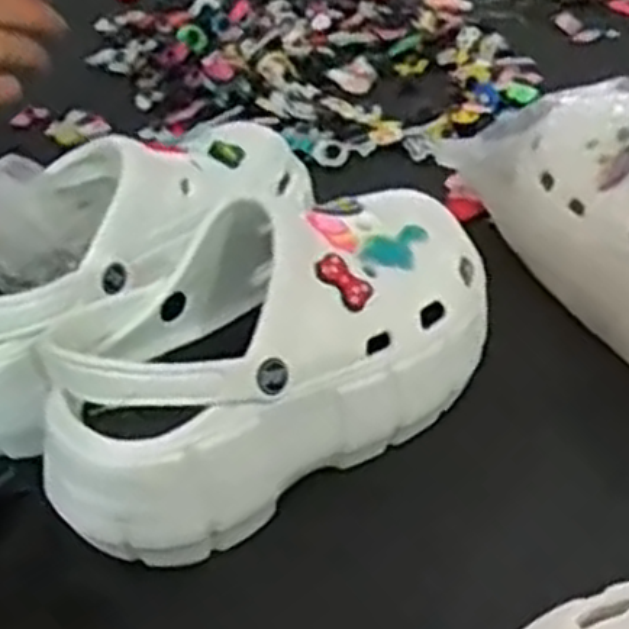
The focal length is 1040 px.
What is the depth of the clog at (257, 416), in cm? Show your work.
Edges: (43, 490), (465, 231)
Actual size ~ 23.1 cm
Size in pixels = sqrt((465 - 43)**2 + (490 - 231)**2) = 495 px
Depth = focal length * actual size / size in pixels = 1040 * 23.1 / 495 = 48.5 cm
